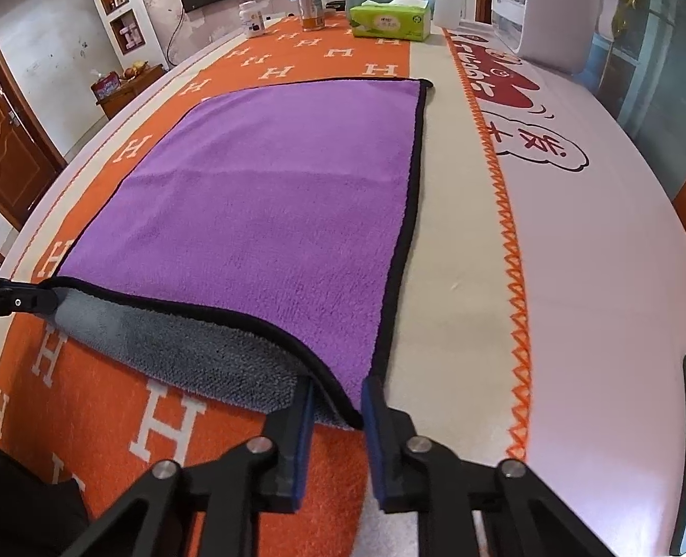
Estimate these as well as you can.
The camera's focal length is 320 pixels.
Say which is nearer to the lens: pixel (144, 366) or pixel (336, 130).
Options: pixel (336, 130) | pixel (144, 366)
pixel (144, 366)
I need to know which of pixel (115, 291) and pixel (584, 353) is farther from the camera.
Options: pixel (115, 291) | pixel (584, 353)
pixel (115, 291)
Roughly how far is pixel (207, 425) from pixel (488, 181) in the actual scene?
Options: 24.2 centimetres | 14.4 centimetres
24.2 centimetres
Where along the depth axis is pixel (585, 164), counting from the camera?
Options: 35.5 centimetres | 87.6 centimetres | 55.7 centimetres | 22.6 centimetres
22.6 centimetres
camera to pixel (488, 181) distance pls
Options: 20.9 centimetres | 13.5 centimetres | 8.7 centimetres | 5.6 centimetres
20.9 centimetres
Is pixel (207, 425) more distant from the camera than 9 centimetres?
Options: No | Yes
Yes
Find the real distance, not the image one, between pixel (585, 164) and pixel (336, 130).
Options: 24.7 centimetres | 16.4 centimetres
24.7 centimetres
